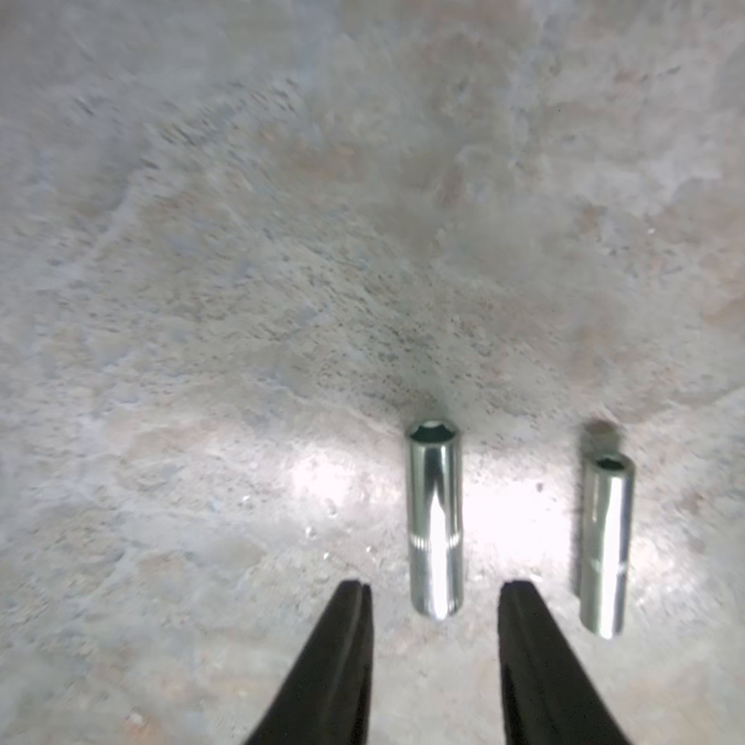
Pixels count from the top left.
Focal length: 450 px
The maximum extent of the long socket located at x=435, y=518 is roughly 5.7cm.
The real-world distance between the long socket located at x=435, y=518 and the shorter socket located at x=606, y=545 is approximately 4.4cm.
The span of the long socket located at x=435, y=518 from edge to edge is 1.5cm.
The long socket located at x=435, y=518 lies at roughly 12.2cm from the camera.
